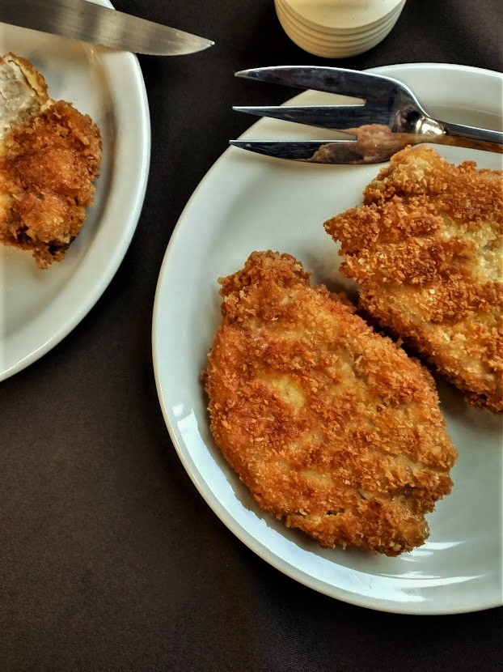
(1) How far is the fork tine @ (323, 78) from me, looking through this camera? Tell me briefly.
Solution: The fork tine @ (323, 78) lies at roughly 32.2 cm from the camera.
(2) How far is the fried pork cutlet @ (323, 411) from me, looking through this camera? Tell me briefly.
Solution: The fried pork cutlet @ (323, 411) lies at roughly 31.6 cm from the camera.
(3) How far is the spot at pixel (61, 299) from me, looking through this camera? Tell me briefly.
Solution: The spot at pixel (61, 299) lies at roughly 33.9 cm from the camera.
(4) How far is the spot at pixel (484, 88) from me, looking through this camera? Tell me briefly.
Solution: The spot at pixel (484, 88) lies at roughly 33.1 cm from the camera.
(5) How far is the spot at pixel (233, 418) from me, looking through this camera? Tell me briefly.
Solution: The spot at pixel (233, 418) lies at roughly 31.9 cm from the camera.
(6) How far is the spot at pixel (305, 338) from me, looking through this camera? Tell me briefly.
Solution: The spot at pixel (305, 338) lies at roughly 31.8 cm from the camera.
